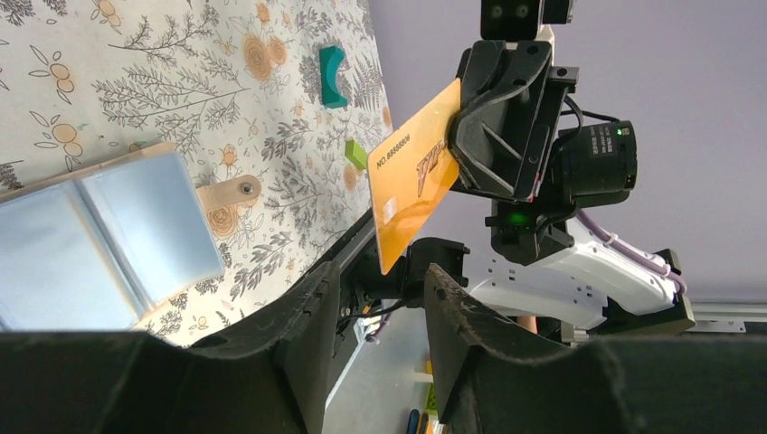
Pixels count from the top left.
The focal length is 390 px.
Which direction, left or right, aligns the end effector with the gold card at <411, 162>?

right

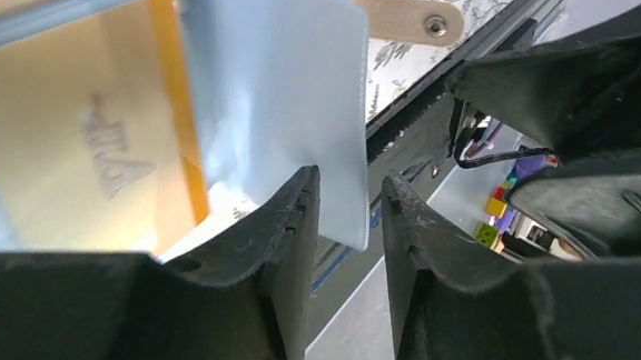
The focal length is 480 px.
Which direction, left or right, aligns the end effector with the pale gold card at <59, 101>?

left

